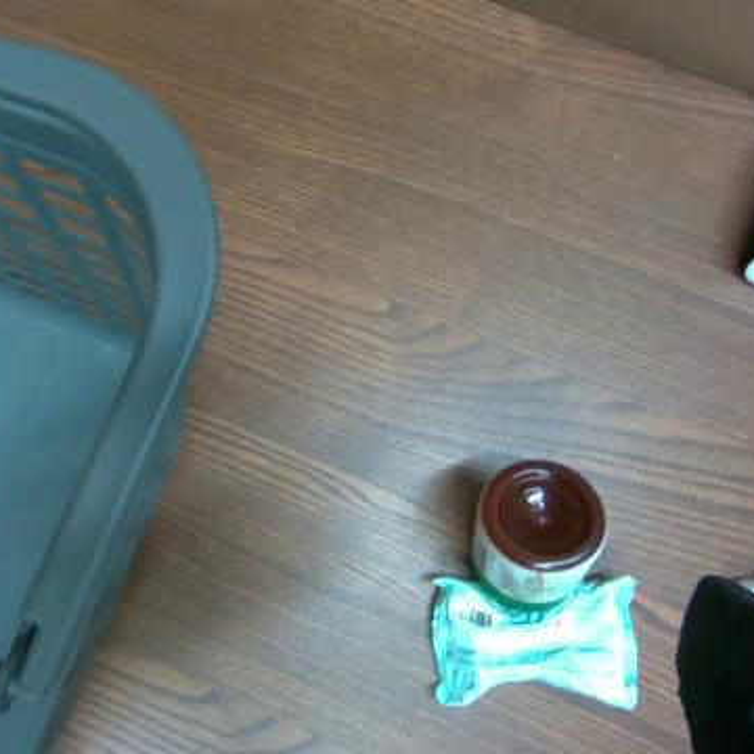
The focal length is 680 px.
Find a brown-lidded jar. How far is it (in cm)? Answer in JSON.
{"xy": [541, 509], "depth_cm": 36.8}
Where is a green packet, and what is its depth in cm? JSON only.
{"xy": [564, 646], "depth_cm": 40.9}
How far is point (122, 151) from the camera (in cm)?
19.9
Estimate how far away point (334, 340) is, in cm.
47.5
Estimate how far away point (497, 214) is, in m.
0.489
